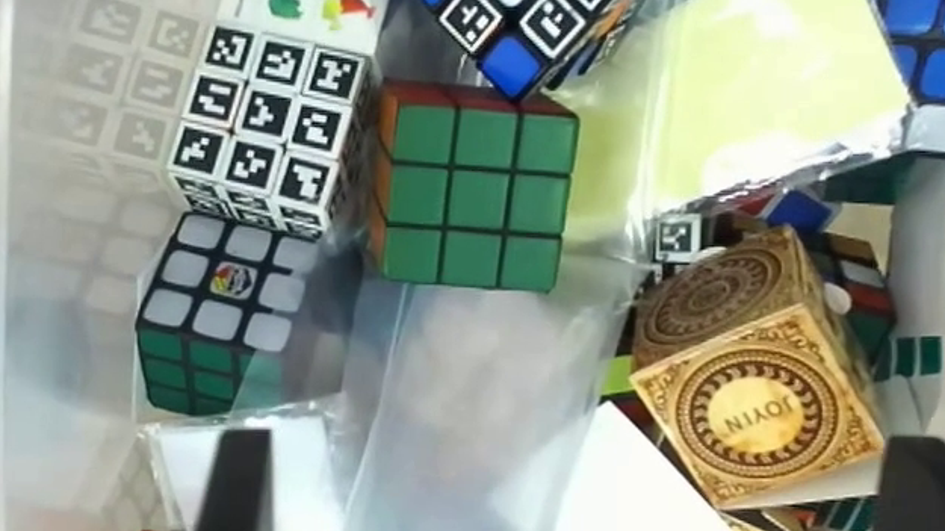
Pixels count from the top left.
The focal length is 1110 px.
Question: Which way in the image, up or down, should the robot move the brown cube at 747,380 to put it at the black-and-white tag cube at 230,43?
Answer: up

Question: Is the brown cube at 747,380 thinner than 14 centimetres in width?
Answer: yes

Question: For the black-and-white tag cube at 230,43 to end up at the brown cube at 747,380, does it shift right or left?
Answer: right

